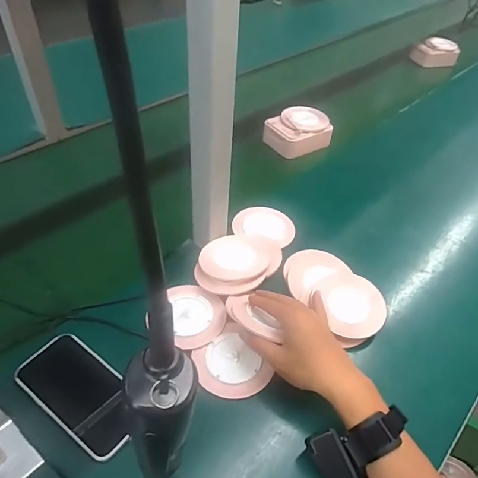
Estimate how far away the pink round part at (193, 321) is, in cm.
51.5
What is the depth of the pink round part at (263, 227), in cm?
64.8
